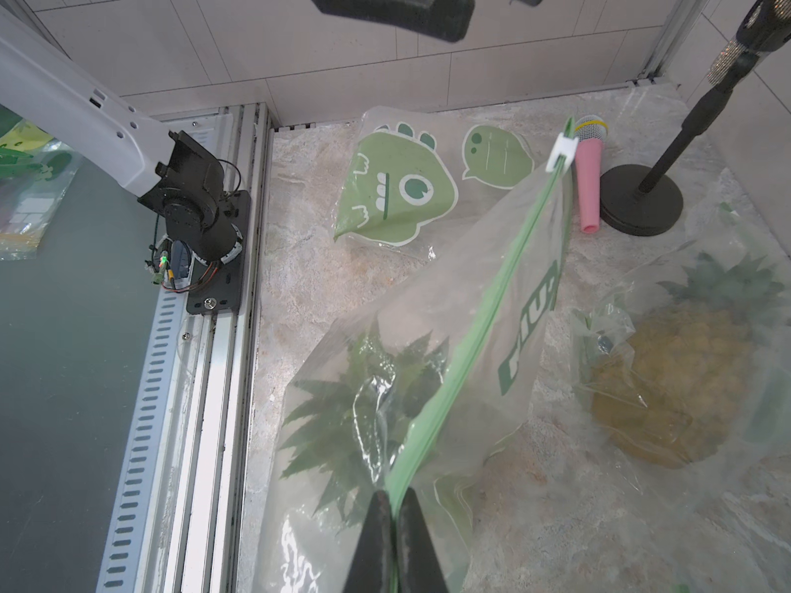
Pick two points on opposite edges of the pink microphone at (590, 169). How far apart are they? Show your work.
True span: about 16.7 cm
Edges: (589, 233), (591, 115)
Span in pixels = sqrt((591 - 589)^2 + (233 - 115)^2) = 118 px
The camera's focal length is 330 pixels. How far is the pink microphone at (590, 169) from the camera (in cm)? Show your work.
Distance = focal length * true span / span in pixels = 330 * 16.7 / 118 = 46.7 cm
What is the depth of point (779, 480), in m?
0.34
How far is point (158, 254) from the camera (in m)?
0.50
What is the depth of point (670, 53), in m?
0.59
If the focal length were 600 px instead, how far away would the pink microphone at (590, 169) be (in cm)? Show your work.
Distance = focal length * true span / span in pixels = 600 * 16.7 / 118 = 84.9 cm
